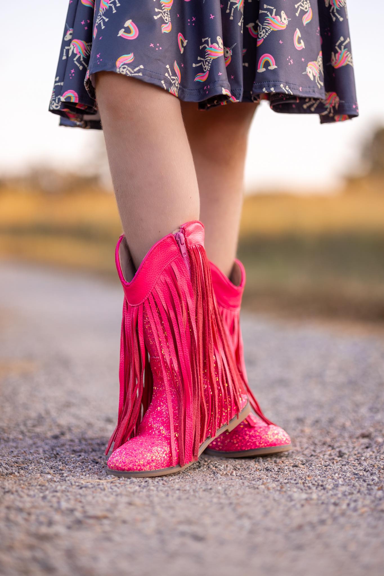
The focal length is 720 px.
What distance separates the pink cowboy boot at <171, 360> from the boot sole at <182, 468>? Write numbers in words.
Ten centimetres.
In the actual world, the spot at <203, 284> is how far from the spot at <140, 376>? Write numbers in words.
Eleven centimetres.
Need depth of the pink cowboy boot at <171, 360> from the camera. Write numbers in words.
Sixty-eight centimetres.
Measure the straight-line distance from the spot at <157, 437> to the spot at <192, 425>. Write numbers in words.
Three centimetres.
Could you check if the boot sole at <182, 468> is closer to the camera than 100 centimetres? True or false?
True.
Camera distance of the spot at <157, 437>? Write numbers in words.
Sixty-seven centimetres.
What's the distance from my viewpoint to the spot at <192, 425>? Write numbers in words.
Sixty-seven centimetres.
